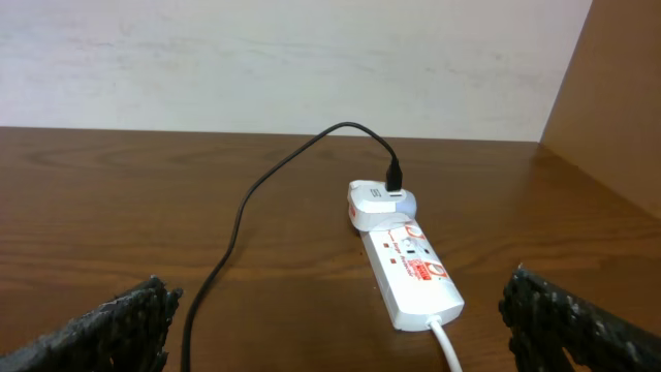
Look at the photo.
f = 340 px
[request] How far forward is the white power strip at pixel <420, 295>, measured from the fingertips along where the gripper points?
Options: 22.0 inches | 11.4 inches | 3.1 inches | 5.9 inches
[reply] 5.9 inches
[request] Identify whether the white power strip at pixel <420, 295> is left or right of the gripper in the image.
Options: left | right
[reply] right
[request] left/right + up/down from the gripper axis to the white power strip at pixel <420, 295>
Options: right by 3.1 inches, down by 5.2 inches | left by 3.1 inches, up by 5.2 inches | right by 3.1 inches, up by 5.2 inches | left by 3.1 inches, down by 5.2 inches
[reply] right by 3.1 inches, down by 5.2 inches
